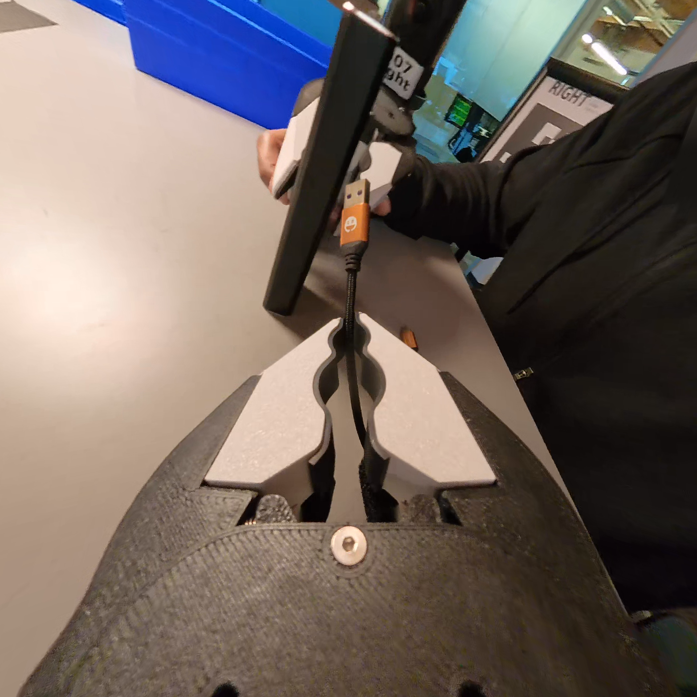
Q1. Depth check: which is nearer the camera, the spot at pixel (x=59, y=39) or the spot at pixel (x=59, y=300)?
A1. the spot at pixel (x=59, y=300)

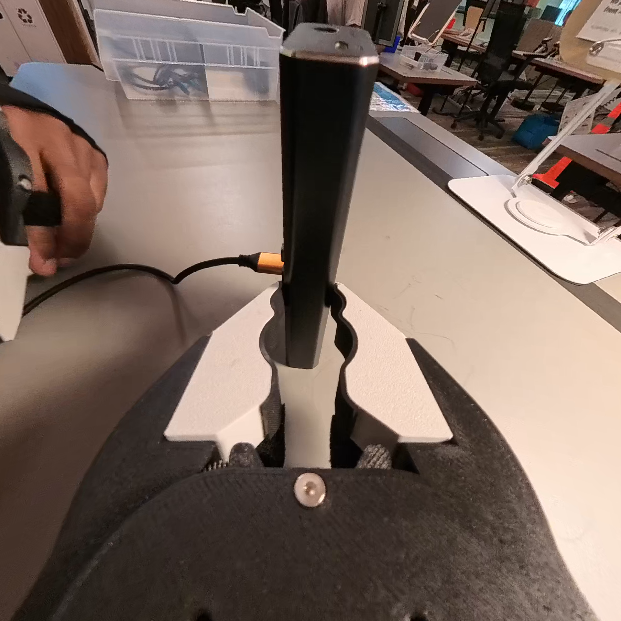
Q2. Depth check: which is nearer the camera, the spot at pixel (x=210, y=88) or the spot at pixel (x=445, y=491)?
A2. the spot at pixel (x=445, y=491)

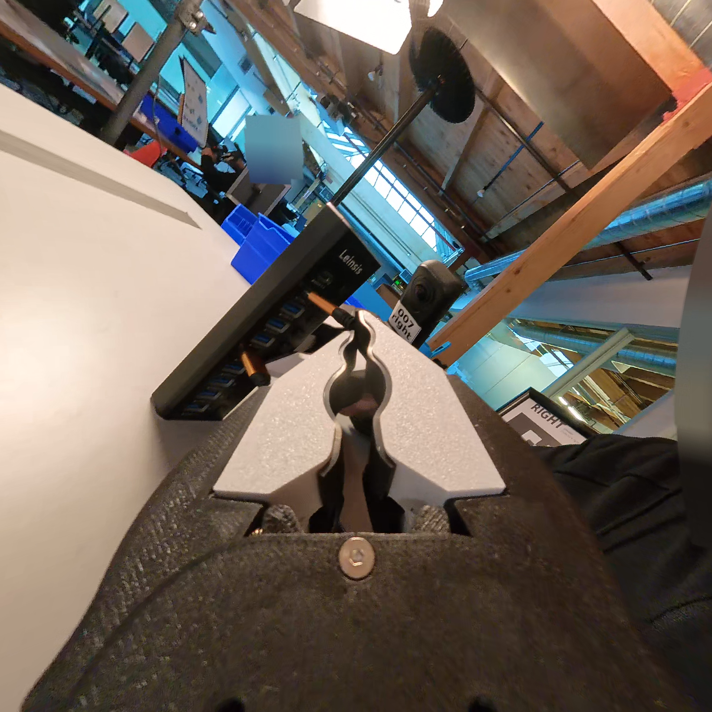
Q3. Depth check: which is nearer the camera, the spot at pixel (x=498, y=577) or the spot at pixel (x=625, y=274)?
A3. the spot at pixel (x=498, y=577)

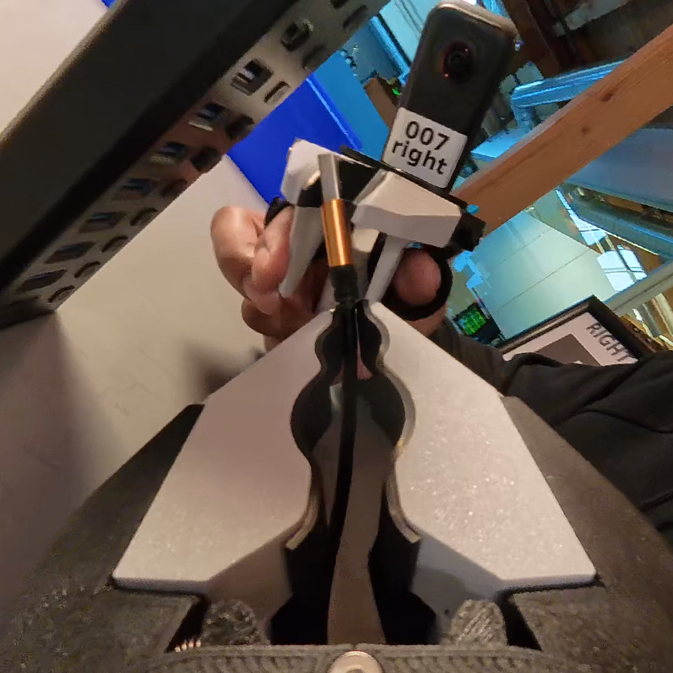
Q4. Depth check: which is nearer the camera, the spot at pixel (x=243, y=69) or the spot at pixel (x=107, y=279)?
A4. the spot at pixel (x=243, y=69)

